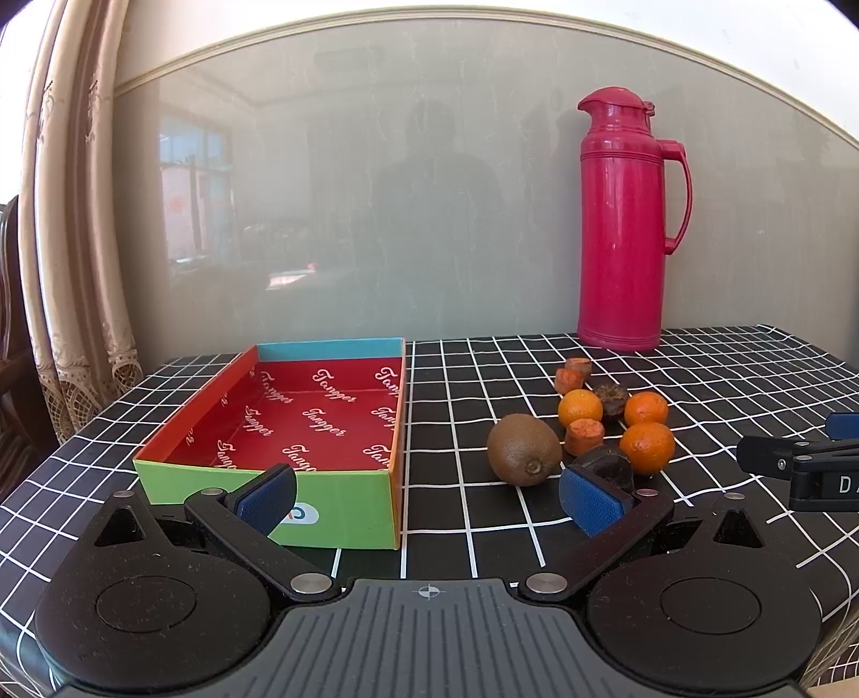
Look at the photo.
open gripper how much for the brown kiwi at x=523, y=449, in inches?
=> 2.0 inches.
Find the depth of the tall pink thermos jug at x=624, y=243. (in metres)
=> 0.475 metres.
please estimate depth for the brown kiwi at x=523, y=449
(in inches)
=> 9.8 inches.
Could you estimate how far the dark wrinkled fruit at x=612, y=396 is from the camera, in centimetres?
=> 33.9 centimetres.
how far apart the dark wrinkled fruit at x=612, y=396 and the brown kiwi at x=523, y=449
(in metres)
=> 0.142 metres.
